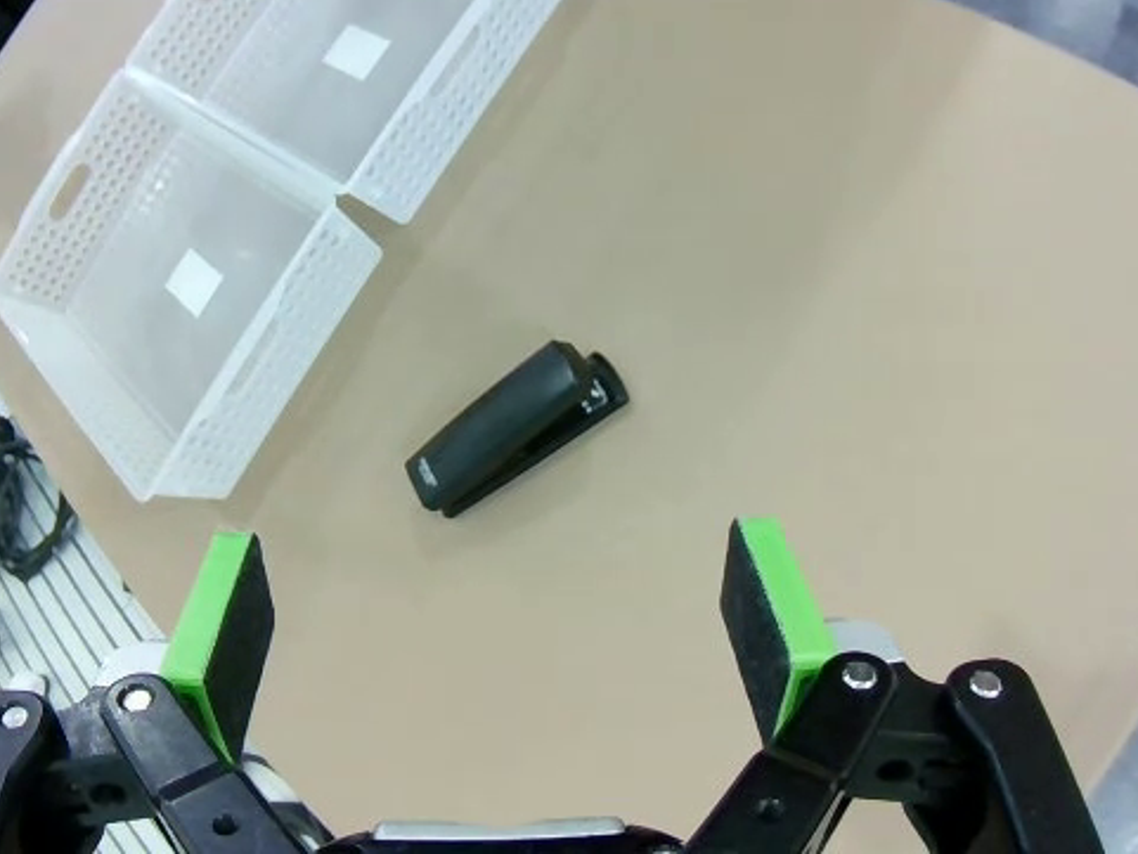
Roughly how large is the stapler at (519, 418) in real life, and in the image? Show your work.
Real size ≈ 12.1 cm
Opposite edges: (414, 489), (607, 360)
Size in pixels = √((607 − 414)² + (489 − 360)²) = 232 px
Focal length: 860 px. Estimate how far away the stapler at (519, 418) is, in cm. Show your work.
Distance from the camera = focal length × real size ÷ size in pixels = 860 × 12.1 ÷ 232 = 44.9 cm
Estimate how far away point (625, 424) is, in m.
0.439
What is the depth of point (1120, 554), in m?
0.309
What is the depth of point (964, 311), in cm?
38.0
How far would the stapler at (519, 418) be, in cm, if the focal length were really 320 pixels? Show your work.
Distance from the camera = focal length × real size ÷ size in pixels = 320 × 12.1 ÷ 232 = 16.7 cm
